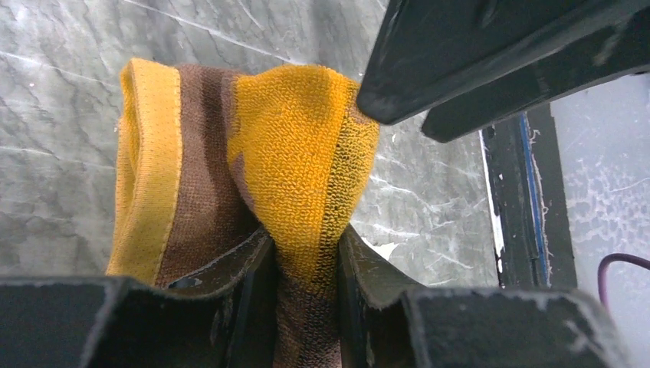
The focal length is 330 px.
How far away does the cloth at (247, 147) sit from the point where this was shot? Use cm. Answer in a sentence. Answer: Its depth is about 11.2 cm.
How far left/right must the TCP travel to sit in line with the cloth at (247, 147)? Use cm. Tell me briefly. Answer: 2.0 cm left.
